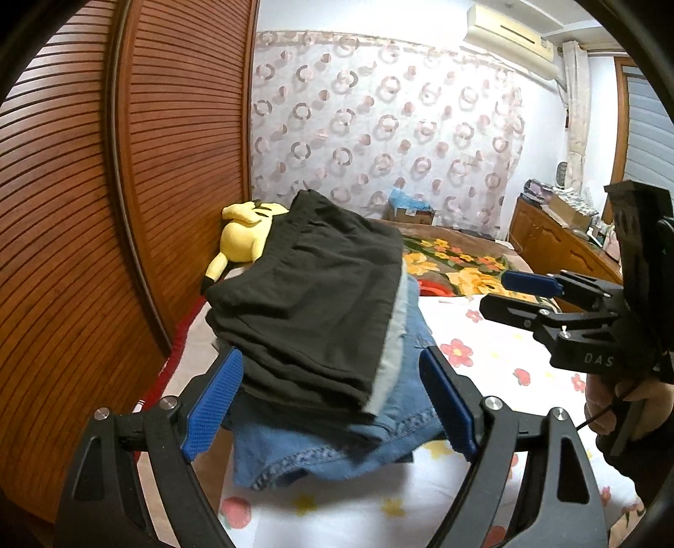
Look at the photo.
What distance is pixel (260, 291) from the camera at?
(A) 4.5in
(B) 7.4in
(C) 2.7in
(B)
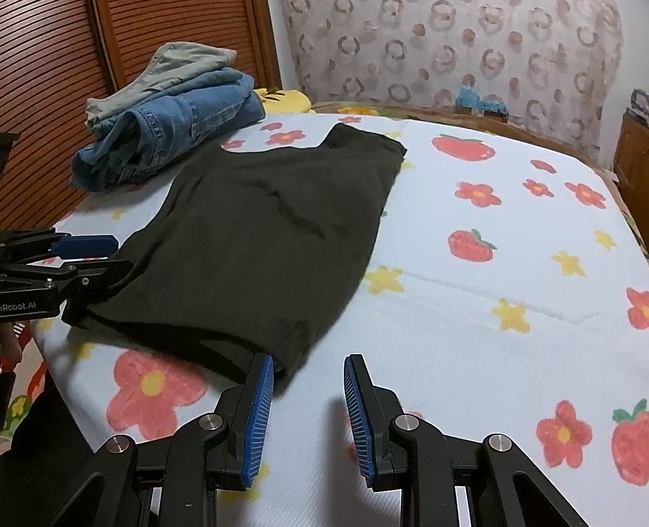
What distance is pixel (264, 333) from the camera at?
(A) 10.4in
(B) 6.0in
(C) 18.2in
(B)
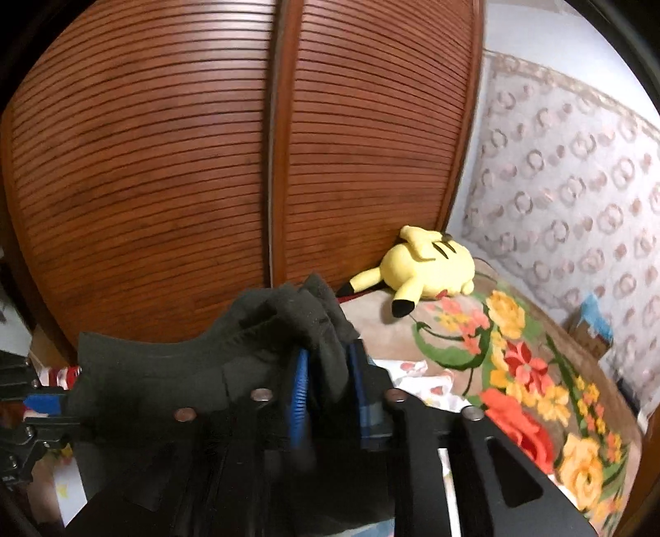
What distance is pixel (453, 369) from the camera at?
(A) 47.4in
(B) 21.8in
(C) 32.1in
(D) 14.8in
(B)
